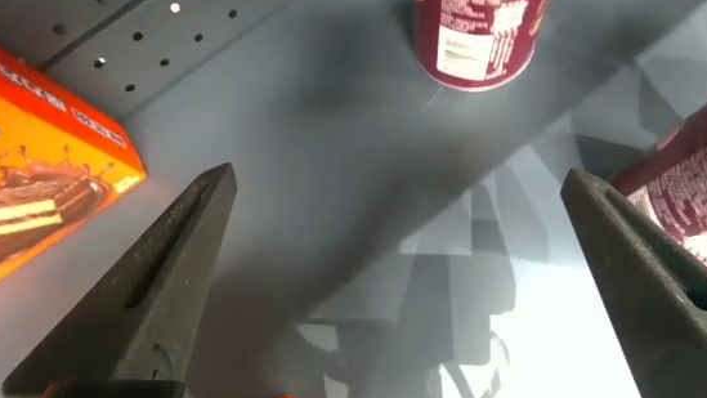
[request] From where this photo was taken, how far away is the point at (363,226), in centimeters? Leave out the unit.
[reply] 21.1
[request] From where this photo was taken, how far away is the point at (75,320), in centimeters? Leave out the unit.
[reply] 7.6
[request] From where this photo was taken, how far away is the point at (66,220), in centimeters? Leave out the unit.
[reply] 22.8
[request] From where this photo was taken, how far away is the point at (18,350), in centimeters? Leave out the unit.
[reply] 21.7
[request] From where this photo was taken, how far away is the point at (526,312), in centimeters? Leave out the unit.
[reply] 18.4
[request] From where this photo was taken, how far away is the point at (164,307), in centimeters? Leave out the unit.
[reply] 8.2
